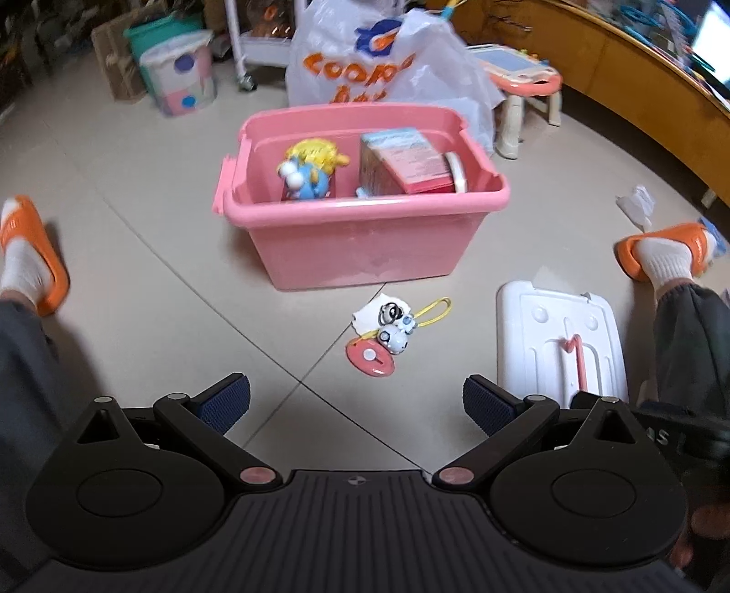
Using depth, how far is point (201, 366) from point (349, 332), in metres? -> 0.20 metres
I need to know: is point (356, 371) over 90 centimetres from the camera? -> No
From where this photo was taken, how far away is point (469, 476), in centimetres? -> 6 centimetres
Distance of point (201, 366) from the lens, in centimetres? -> 40 centimetres
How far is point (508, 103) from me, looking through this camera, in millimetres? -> 544 millimetres
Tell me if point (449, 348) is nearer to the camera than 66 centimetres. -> Yes
